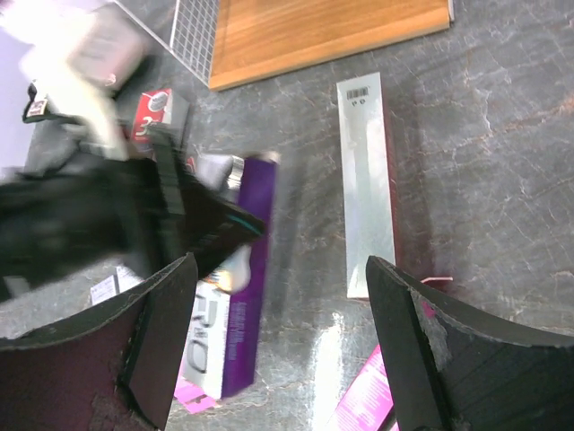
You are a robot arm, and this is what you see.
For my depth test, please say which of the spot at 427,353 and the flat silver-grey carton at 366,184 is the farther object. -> the flat silver-grey carton at 366,184
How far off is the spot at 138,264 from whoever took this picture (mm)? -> ~198 millimeters
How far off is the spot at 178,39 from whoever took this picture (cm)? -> ~42.1 centimeters
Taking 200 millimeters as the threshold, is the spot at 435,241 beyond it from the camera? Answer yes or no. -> yes
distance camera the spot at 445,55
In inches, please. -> ~13.5 inches
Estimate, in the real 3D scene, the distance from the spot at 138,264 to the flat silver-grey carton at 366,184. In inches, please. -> ~7.2 inches
